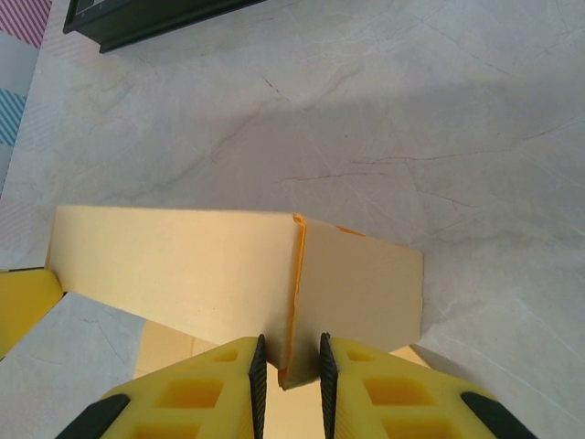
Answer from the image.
the spot at (370, 268) observed depth	4.9 in.
depth margin the spot at (15, 144) over the spot at (362, 266)	17.8 in.
camera depth of the spot at (555, 152)	5.7 in.
farther one between the spot at (433, 90) and the spot at (219, 62)	The spot at (219, 62).
the spot at (356, 366) camera depth	2.8 in.
